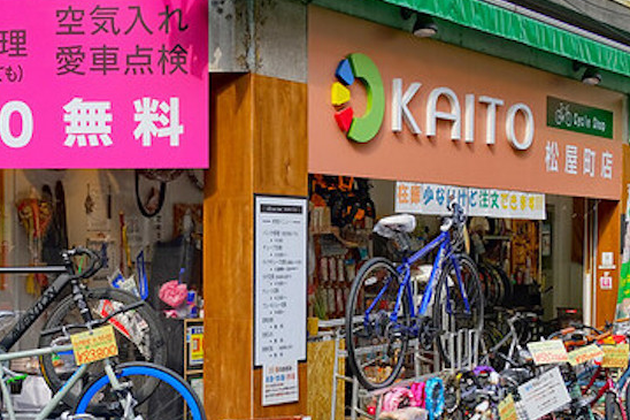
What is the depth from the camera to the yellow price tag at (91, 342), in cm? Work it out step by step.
Edges: (72, 350), (115, 338)
Physical size across the line of sight ≈ 28.1 cm
Apparent size = √((115 - 72)² + (350 - 338)²) = 45 px
Focal length ≈ 1020 px
Depth = focal length × physical size / apparent size = 1020 × 28.1 / 45 = 636.9 cm
